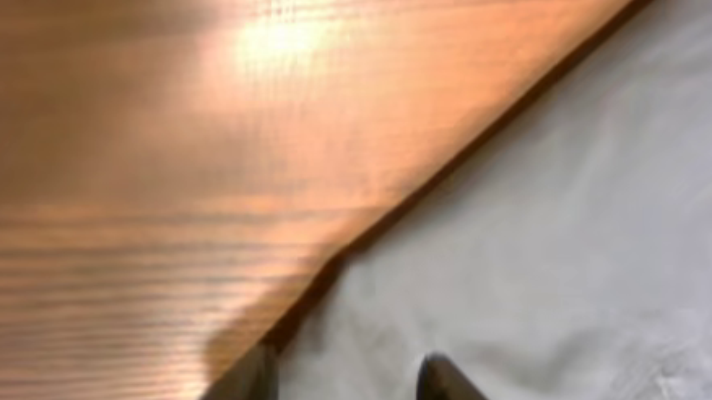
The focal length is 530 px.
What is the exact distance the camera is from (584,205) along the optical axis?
21.4 cm

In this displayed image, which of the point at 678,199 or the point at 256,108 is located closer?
the point at 256,108

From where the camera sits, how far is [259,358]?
0.285 ft

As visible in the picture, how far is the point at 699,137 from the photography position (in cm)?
22.0

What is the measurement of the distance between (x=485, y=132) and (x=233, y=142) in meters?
0.089

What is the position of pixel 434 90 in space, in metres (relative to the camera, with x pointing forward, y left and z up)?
(0.179, -0.027, 0.037)

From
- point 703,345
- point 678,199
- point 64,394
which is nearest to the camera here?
point 64,394

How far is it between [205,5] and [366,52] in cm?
5.1

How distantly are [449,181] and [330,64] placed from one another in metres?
0.062

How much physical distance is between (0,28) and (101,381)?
0.377 feet

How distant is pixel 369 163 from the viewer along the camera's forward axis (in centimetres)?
18.1

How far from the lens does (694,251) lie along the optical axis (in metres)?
0.242

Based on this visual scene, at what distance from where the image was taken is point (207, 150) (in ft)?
0.535

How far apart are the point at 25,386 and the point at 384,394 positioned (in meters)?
0.128

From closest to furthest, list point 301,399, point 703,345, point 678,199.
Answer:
point 301,399 < point 678,199 < point 703,345

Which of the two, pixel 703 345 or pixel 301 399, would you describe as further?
pixel 703 345

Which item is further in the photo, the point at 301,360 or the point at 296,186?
the point at 301,360

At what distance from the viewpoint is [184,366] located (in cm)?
18.6

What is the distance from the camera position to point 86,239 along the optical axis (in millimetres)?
161

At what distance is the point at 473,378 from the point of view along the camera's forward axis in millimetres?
227

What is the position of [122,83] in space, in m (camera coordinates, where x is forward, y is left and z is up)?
(0.150, 0.067, 0.033)

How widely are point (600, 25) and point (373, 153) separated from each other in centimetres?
9.6

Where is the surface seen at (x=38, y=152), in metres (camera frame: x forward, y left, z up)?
(0.149, 0.091, 0.014)
